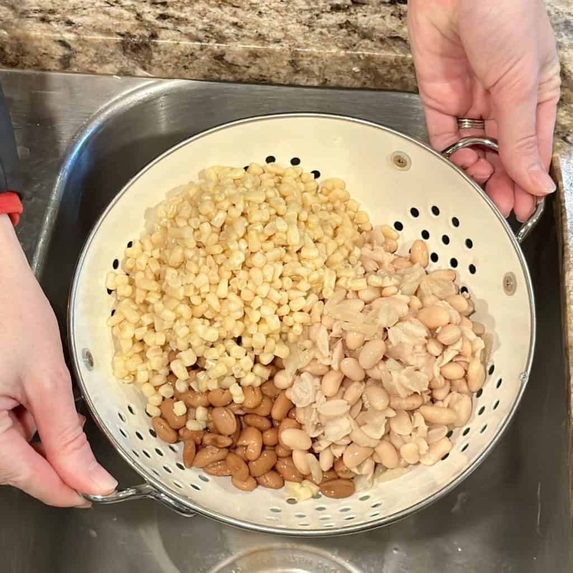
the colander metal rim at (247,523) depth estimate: 49 centimeters
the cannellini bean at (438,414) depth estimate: 54 centimeters
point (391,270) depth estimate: 59 centimeters
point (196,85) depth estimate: 63 centimeters
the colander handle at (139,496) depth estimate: 50 centimeters
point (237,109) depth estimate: 65 centimeters
